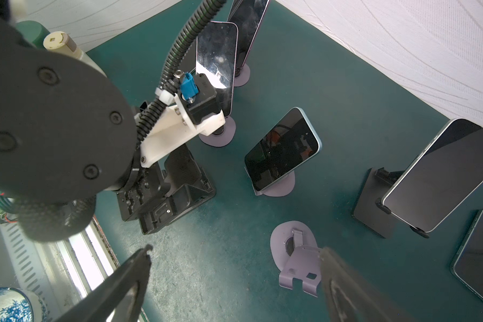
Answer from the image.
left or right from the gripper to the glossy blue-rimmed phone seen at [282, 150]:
right
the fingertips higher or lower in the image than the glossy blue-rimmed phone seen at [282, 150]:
lower
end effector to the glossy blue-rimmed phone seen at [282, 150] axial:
18.8 cm
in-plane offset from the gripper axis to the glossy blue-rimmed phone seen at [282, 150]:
right: 7.6 cm, then down: 3.2 cm
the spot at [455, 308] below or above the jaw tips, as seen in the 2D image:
below
